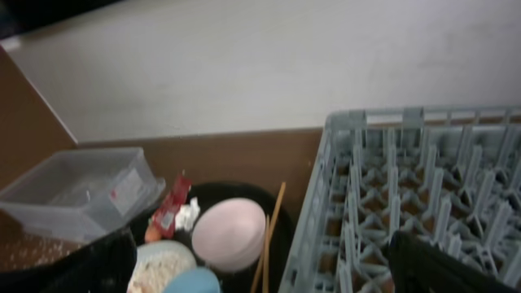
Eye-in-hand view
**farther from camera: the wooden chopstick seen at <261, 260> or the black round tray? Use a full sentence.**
Of the wooden chopstick seen at <261, 260> and the black round tray, the one sitting further away is the black round tray.

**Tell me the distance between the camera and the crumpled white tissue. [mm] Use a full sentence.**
From the viewpoint of this photo, the crumpled white tissue is 502 mm away.

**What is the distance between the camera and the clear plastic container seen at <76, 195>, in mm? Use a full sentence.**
Along the camera's viewing axis, the clear plastic container seen at <76, 195> is 694 mm out.

